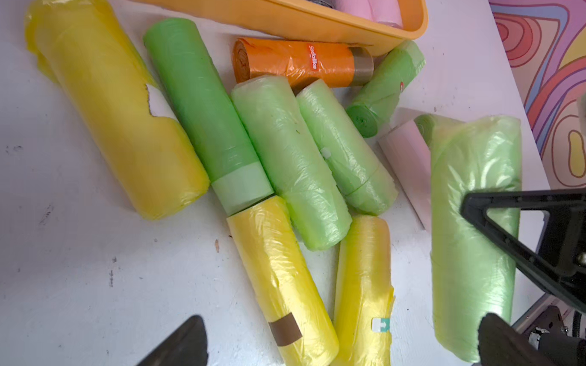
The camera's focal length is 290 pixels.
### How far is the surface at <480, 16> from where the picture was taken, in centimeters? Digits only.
53.9

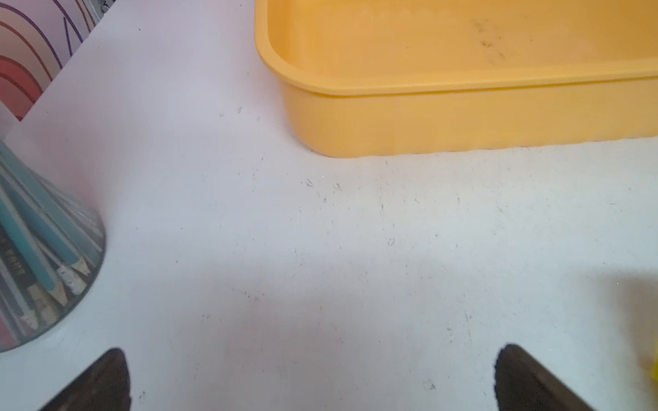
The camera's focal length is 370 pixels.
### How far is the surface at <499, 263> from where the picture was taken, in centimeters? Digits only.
19.7

